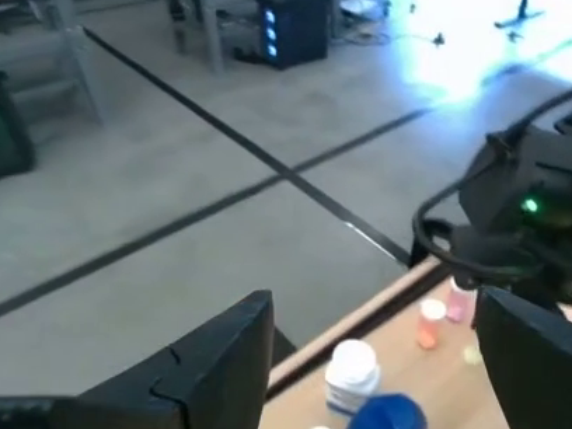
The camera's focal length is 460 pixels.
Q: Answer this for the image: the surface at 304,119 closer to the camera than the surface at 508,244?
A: No.
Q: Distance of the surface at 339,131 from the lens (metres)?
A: Around 2.7 meters.
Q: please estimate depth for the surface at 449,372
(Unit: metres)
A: Around 0.5 meters.
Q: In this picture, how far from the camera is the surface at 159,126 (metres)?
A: Around 2.9 meters.
